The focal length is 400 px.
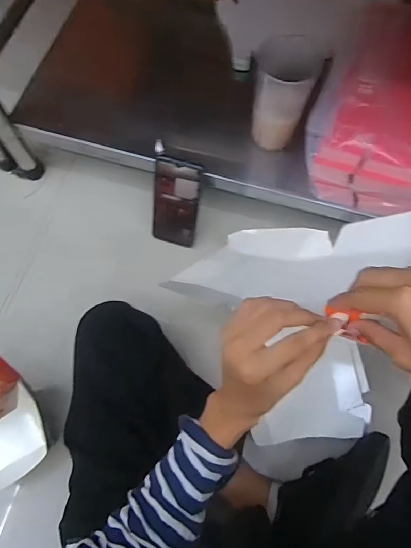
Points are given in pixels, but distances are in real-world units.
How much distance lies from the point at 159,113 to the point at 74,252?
12.27 inches

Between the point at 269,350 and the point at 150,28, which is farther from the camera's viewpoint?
the point at 150,28

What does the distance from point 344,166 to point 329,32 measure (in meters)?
0.244

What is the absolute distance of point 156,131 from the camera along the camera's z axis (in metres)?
0.750

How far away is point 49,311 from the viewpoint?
0.741 metres

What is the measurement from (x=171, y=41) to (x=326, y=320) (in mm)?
647

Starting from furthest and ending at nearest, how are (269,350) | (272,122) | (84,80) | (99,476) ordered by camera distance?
1. (84,80)
2. (272,122)
3. (99,476)
4. (269,350)

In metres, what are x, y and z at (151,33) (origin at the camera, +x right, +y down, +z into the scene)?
(-0.097, -0.437, 0.726)

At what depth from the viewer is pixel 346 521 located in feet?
1.512

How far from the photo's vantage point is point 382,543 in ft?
1.369

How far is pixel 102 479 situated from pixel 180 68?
0.687 meters

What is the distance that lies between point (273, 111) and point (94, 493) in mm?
560

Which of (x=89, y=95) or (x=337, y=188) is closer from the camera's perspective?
(x=337, y=188)

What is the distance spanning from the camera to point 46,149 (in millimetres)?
768

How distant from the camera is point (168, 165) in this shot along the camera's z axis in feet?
1.980

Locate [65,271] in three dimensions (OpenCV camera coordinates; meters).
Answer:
(-0.271, -0.004, 0.774)

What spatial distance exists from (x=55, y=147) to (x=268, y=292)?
20.84 inches

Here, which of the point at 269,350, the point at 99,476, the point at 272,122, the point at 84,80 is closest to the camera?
the point at 269,350

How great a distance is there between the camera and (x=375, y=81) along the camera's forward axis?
57.3cm

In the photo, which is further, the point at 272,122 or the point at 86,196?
the point at 86,196

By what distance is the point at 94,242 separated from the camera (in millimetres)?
797

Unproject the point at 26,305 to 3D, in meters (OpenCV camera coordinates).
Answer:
(-0.327, 0.057, 0.729)

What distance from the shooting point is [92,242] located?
0.797 metres
